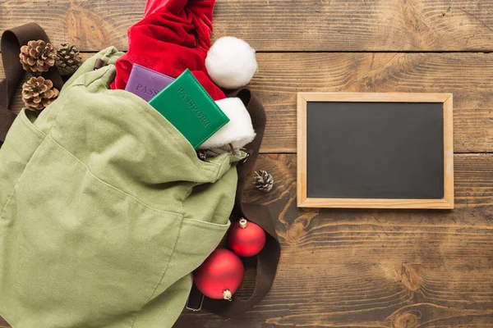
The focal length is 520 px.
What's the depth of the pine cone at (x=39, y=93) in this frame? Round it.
78 cm
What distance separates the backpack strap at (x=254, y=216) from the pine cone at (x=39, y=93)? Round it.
37 cm
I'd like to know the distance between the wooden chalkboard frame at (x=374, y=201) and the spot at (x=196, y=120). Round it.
31 cm
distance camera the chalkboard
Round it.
81 cm
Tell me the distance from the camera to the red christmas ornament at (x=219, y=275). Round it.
74 cm
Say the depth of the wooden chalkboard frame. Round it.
81 cm
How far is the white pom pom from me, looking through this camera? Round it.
75 cm
